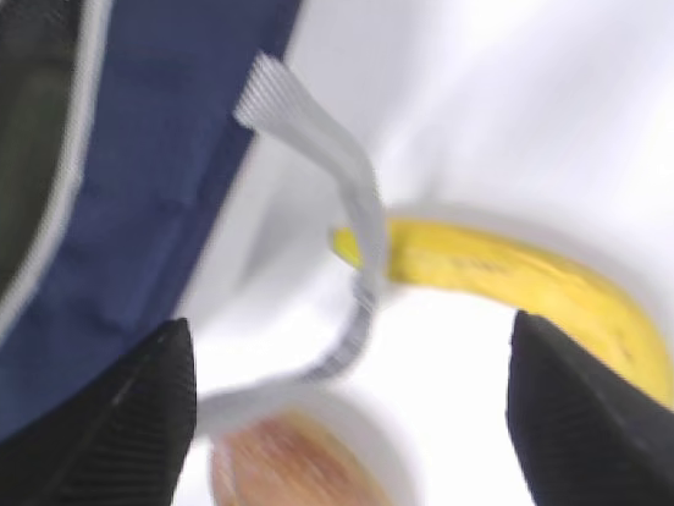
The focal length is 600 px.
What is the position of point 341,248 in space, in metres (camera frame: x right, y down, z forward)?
(0.002, -0.002, 0.307)

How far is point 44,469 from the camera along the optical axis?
72mm

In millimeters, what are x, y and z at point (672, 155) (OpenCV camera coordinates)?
(157, -45, 276)

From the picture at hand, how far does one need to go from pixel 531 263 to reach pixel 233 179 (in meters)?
0.170

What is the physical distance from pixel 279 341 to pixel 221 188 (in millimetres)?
92

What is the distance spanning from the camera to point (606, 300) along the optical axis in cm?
25.4

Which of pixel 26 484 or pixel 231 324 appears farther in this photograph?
pixel 231 324

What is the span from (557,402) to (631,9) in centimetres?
25.8

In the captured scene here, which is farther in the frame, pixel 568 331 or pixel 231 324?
pixel 231 324

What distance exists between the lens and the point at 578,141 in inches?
11.36

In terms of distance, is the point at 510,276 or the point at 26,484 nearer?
the point at 26,484

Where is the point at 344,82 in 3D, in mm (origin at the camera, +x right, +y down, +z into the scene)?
(4, -94, 326)

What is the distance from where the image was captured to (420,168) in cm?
31.1

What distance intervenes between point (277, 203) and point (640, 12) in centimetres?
20.5

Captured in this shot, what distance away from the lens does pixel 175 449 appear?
0.111m

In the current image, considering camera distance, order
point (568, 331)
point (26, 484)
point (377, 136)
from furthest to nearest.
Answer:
point (377, 136)
point (568, 331)
point (26, 484)

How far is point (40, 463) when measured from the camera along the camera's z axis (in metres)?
0.074

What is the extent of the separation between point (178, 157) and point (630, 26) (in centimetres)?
24.2

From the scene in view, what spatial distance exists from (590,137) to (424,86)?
0.087 metres

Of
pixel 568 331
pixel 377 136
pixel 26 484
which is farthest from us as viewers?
pixel 377 136

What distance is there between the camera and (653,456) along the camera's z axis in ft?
0.238

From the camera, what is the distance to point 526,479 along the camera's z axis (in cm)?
11.2

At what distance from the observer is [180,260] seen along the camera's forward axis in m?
0.344
